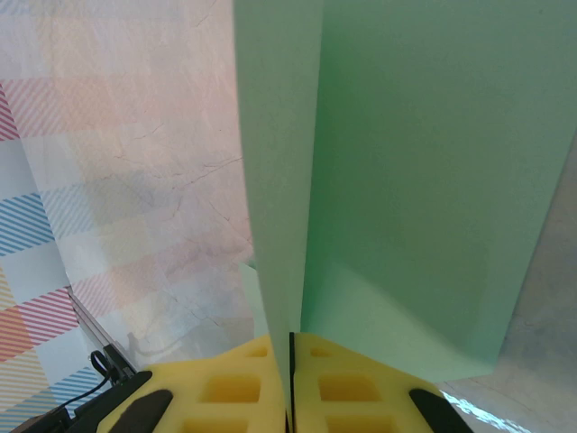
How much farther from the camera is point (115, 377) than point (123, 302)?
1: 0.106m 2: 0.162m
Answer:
1
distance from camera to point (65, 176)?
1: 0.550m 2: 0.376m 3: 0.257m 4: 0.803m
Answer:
2
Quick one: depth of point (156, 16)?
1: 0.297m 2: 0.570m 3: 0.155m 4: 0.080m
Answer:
3
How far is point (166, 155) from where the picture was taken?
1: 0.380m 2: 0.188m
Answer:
2
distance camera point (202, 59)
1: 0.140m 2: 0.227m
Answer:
1
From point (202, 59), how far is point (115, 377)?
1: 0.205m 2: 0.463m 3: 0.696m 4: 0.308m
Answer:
2
